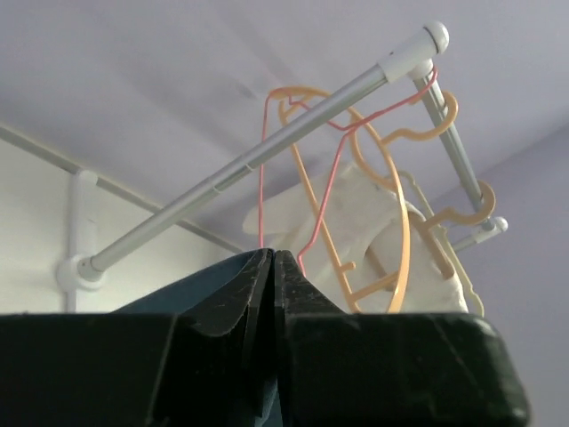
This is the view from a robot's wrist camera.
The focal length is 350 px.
From the spot at pixel x=444, y=172, how far is the spot at pixel x=350, y=56?
A: 40.2 cm
B: 82.5 cm
A
Say which is more distant from the camera: the spot at pixel x=140, y=125 or the spot at pixel x=77, y=15.
A: the spot at pixel x=77, y=15
B: the spot at pixel x=140, y=125
B
In this picture, how far from the camera is the spot at pixel x=444, y=172?
A: 81.6 cm
B: 47.0 cm
C: 141.5 cm
A
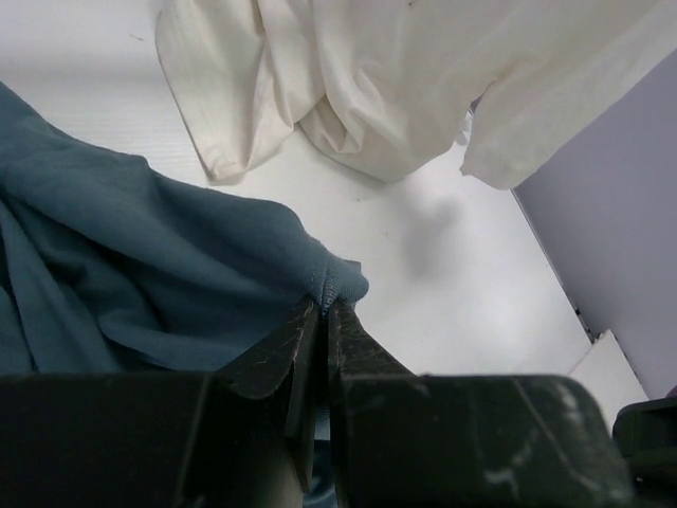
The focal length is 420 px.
From the spot at pixel x=591, y=233, how far is the spot at pixel x=212, y=90?
A: 54.2 cm
B: 34.7 cm
A
Say which is more distant from the camera: the spot at pixel x=525, y=360 or the spot at pixel x=492, y=437.
A: the spot at pixel x=525, y=360
B: the spot at pixel x=492, y=437
A
In this picture, how far from the camera is the spot at pixel x=591, y=233?
A: 59.3 cm
B: 164.6 cm
C: 35.6 cm
D: 98.8 cm
A
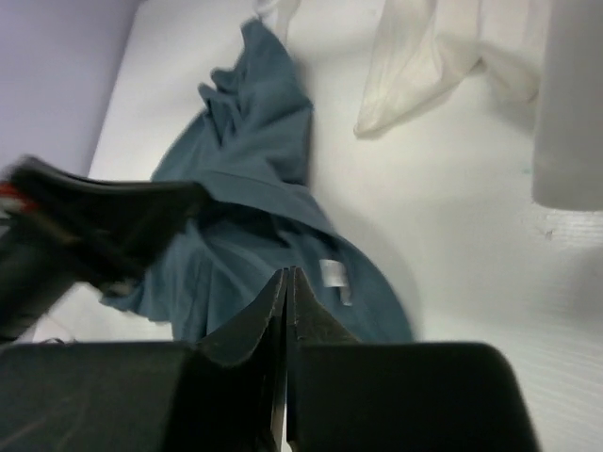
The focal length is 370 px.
From the spot at pixel x=149, y=319, how far is the spot at pixel x=327, y=244?
A: 58.5 cm
B: 15.1 cm
C: 29.7 cm
C
Say which is more distant from the camera: the spot at pixel x=327, y=244 or the spot at pixel x=15, y=209.
A: the spot at pixel x=327, y=244
B: the spot at pixel x=15, y=209
A
In this picture, how far from the camera is the spot at pixel x=190, y=40?
A: 60.5 cm
B: 38.3 cm
A
